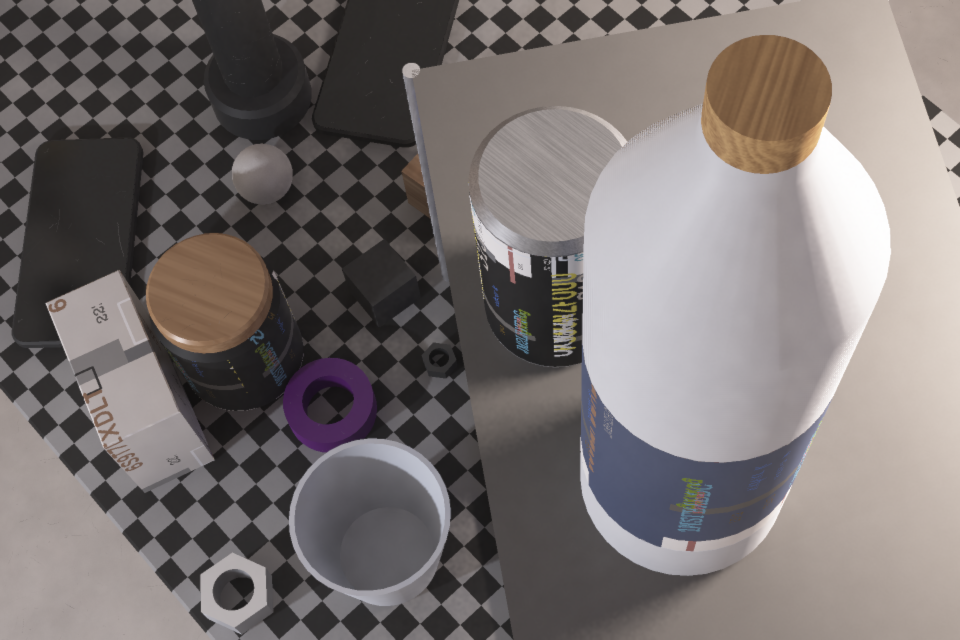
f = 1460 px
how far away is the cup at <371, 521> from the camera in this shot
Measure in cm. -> 88.0
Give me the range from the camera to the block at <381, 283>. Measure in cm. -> 91.0
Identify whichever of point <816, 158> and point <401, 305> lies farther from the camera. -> point <401, 305>
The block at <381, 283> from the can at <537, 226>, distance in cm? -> 36.8
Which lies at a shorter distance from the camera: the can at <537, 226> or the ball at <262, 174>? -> can
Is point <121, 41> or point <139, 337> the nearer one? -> point <139, 337>
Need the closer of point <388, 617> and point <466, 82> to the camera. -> point <466, 82>
